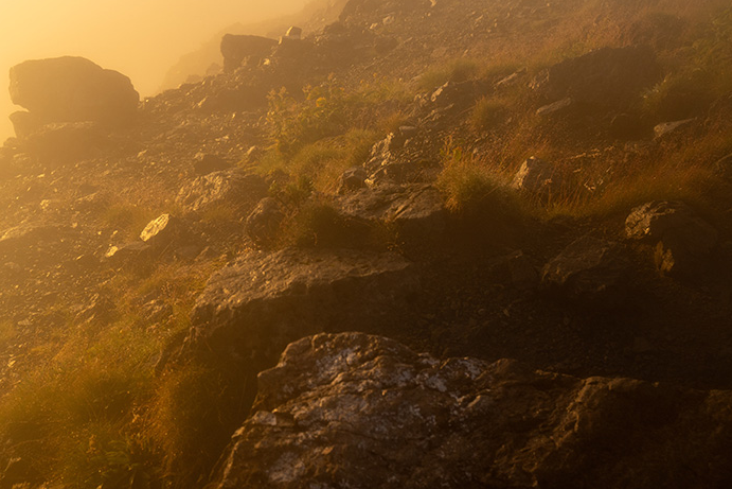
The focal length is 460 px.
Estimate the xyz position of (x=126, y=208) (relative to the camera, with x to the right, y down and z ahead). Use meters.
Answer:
(-5.89, -0.89, 11.13)

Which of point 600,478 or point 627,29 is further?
point 627,29

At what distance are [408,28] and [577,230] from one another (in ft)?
53.6

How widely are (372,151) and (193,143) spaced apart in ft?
25.6

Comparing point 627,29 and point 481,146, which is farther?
point 627,29

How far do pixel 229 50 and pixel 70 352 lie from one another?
55.5 ft

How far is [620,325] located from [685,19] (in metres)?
10.6

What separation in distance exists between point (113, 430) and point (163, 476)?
980 millimetres

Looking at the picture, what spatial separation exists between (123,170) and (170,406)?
1162 cm

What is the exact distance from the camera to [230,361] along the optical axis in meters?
4.77

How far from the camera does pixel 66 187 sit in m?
13.8

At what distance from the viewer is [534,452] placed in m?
3.24

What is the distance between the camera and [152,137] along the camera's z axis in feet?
52.8

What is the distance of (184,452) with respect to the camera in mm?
4183

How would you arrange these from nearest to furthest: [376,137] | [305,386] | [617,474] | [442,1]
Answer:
1. [617,474]
2. [305,386]
3. [376,137]
4. [442,1]

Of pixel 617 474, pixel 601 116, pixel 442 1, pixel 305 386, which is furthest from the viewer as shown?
pixel 442 1

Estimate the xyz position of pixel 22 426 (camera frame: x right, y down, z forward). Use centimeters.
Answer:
(-401, 212, 538)

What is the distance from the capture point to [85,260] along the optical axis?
32.1 ft

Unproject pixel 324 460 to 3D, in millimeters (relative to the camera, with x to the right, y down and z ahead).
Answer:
(-295, 1518, 3315)

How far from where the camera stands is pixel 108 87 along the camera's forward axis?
1746 cm

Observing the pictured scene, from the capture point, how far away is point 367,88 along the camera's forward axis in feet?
44.9

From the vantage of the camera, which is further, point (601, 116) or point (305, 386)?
point (601, 116)

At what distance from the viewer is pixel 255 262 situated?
5630 millimetres
